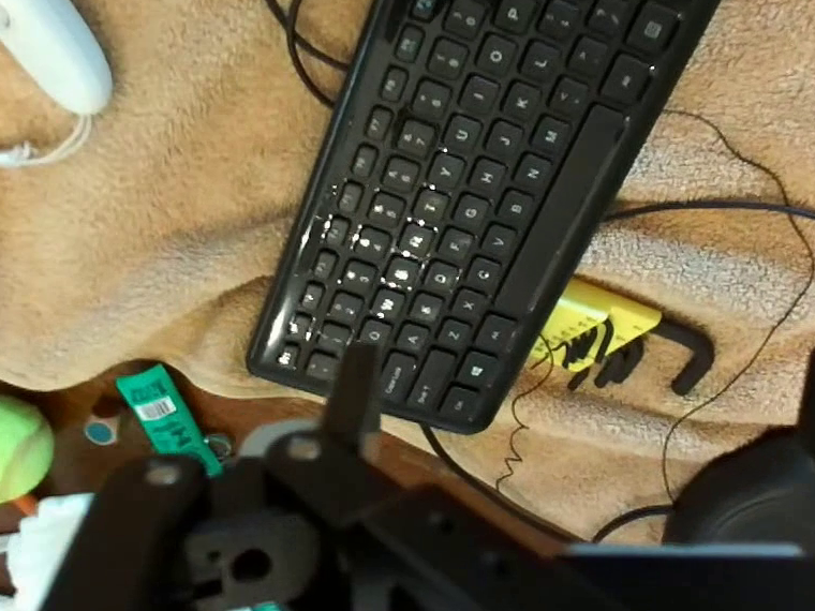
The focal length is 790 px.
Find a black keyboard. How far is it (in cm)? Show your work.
Position in the image: (545, 5)
Edge pixels: (357, 53), (616, 192)
Size in the image = sqrt((616 - 357)**2 + (192 - 53)**2) = 294 px
True size ~ 13.6 cm
Depth = focal length * true size / size in the image = 790 * 13.6 / 294 = 36.5 cm
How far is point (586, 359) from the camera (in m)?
0.440
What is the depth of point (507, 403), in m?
0.468
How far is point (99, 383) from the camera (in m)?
0.483
